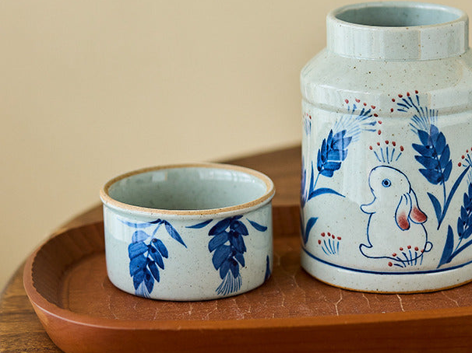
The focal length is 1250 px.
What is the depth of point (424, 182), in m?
0.605
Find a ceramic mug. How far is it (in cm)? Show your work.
Location: (408, 152)
Edges: (399, 2), (417, 289)
Apparent size = sqrt((417 - 399)**2 + (289 - 2)**2) = 288 px
Real size ~ 14.1 cm
Depth = focal length * real size / apparent size = 1250 * 14.1 / 288 = 61.2 cm
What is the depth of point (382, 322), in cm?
57.0
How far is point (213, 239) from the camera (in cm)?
59.5
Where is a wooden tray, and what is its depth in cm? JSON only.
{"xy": [312, 308], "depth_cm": 61.1}
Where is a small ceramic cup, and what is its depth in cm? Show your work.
Location: (188, 230)
Edges: (104, 235), (271, 227)
Apparent size = sqrt((271 - 104)**2 + (235 - 227)**2) = 167 px
Real size ~ 8.1 cm
Depth = focal length * real size / apparent size = 1250 * 8.1 / 167 = 60.6 cm
